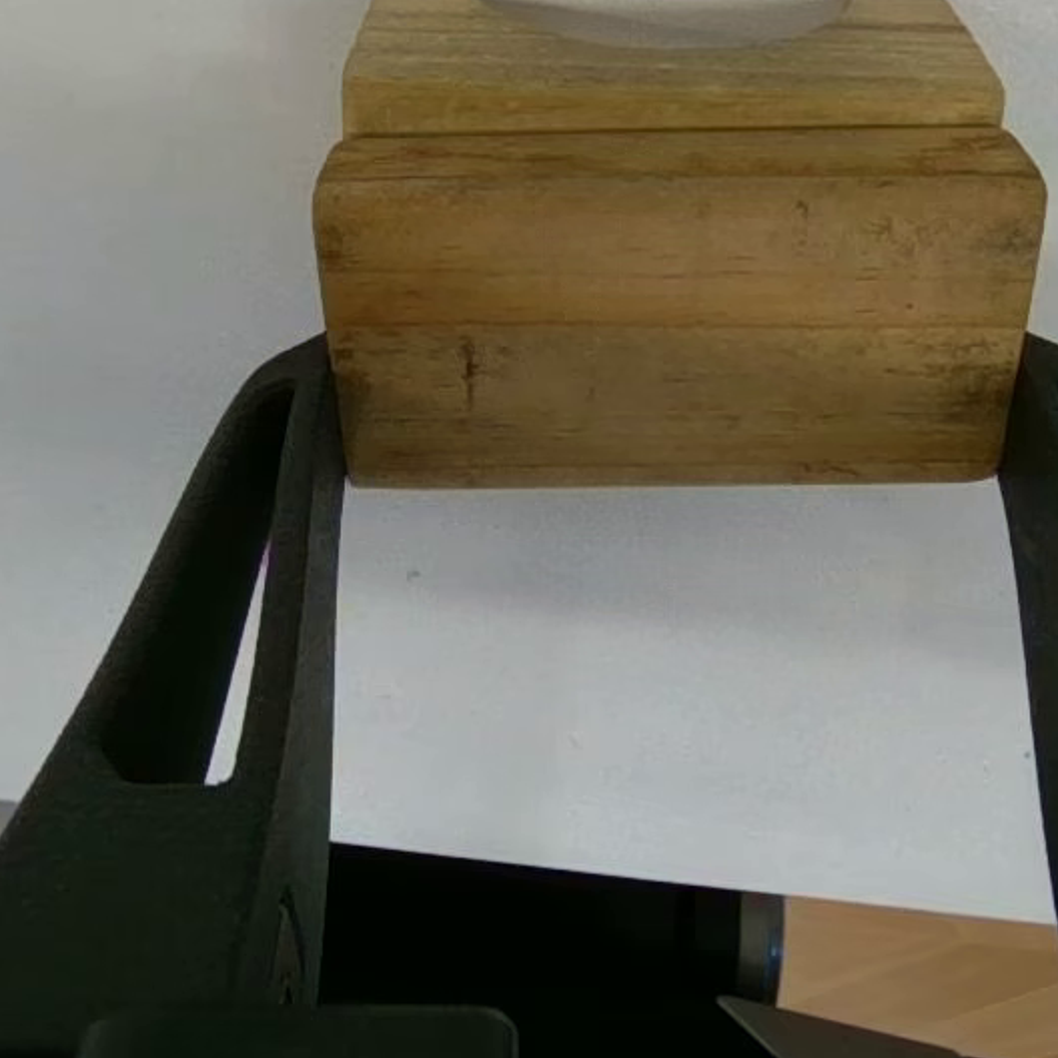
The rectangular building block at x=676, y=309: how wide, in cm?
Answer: 3.5cm.
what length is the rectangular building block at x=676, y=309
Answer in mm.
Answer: 67mm.
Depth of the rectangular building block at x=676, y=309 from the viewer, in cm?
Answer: 12.4cm.
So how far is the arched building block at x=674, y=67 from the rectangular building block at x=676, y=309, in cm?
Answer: 2.4cm.
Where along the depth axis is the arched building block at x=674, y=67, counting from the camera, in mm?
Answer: 127mm.
